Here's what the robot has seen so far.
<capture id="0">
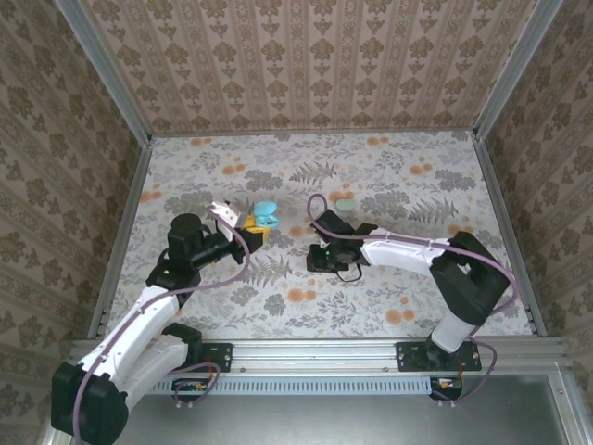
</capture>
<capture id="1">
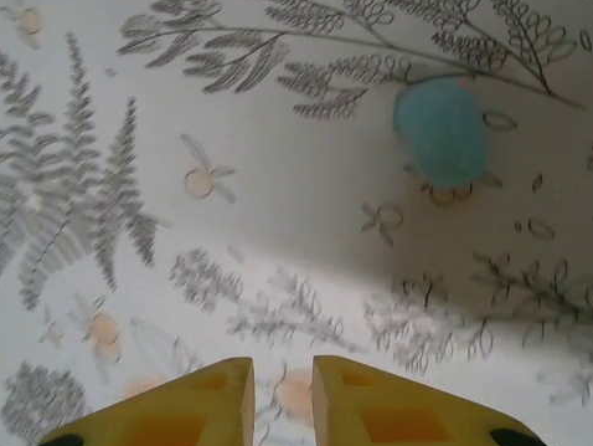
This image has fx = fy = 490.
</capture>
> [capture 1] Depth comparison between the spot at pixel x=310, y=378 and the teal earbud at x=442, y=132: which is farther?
spot at pixel x=310, y=378
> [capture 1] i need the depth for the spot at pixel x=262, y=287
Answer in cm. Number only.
13.2
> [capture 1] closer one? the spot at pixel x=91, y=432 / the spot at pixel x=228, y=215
spot at pixel x=91, y=432
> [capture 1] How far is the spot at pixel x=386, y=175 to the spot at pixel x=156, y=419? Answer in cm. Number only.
6.8
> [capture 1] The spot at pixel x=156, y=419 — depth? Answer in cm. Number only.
7.2
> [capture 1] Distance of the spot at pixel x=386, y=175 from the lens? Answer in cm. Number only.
11.0
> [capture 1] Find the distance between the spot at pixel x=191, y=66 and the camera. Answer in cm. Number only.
12.2
